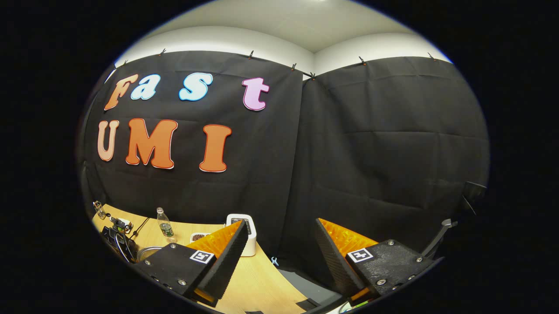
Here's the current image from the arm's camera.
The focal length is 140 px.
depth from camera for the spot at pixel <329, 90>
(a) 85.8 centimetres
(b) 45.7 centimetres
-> (a)
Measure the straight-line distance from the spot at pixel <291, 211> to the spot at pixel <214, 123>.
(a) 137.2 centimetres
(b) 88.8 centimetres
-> (b)
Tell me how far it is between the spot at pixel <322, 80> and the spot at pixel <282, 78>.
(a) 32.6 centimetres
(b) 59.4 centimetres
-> (a)
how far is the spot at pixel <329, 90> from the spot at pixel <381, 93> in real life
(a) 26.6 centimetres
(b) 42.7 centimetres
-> (b)
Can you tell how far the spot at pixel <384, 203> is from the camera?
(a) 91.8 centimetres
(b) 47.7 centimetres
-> (b)
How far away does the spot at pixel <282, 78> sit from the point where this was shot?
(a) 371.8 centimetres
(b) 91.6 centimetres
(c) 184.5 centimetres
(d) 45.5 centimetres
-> (b)
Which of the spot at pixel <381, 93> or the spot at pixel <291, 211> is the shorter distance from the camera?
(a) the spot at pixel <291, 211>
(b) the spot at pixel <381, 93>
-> (b)
